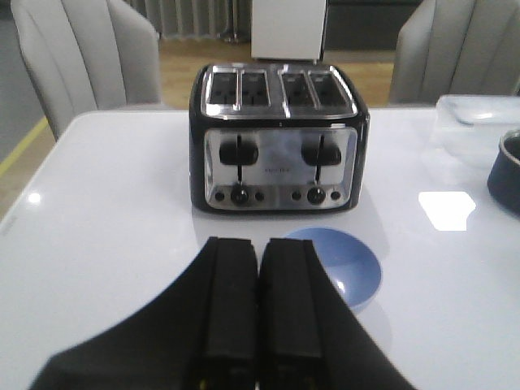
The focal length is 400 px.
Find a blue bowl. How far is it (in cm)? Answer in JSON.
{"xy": [353, 268], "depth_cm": 51.7}
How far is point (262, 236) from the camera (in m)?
0.590
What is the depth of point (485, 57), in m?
1.564
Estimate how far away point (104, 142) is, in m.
0.803
